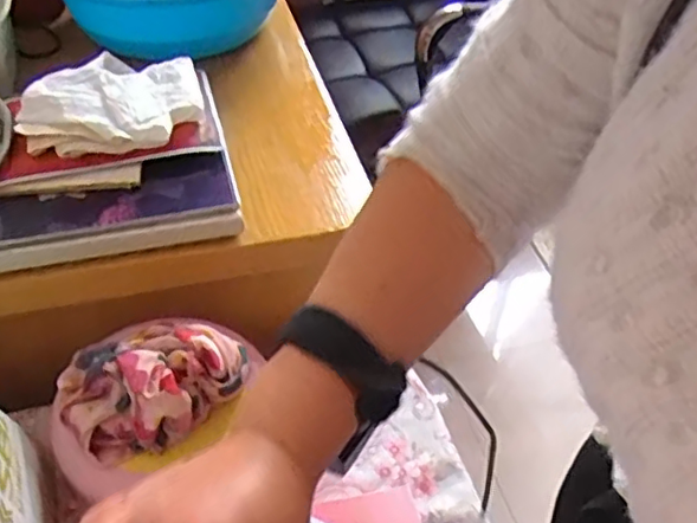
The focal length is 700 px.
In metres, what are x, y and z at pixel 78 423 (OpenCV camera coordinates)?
(-0.217, 0.130, 0.543)

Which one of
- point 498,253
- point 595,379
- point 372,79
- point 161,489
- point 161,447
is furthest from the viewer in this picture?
point 372,79

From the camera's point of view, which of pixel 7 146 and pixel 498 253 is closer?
pixel 498 253

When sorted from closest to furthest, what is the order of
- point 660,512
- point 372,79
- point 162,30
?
point 660,512
point 162,30
point 372,79

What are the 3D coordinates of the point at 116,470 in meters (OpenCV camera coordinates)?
(-0.183, 0.165, 0.534)

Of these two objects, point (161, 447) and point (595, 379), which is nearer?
point (595, 379)

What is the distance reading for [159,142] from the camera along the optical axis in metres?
0.663

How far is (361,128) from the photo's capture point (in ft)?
4.906

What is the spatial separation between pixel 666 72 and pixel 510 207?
131 millimetres

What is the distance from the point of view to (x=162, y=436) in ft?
1.790

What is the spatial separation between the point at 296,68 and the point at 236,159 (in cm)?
21.5

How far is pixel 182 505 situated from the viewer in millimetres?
295

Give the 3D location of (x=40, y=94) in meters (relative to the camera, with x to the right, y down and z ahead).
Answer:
(-0.301, -0.163, 0.677)

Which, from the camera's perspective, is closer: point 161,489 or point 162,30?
point 161,489

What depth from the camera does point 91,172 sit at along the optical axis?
2.142ft

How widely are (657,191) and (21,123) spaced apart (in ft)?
1.990

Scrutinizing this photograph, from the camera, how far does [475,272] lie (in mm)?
381

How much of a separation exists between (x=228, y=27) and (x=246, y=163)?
27.3cm

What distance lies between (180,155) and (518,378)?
0.855 meters

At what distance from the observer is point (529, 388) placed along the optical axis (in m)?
1.309

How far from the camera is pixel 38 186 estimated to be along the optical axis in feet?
2.100

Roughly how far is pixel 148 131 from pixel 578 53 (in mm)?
461

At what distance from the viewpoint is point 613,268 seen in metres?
0.244
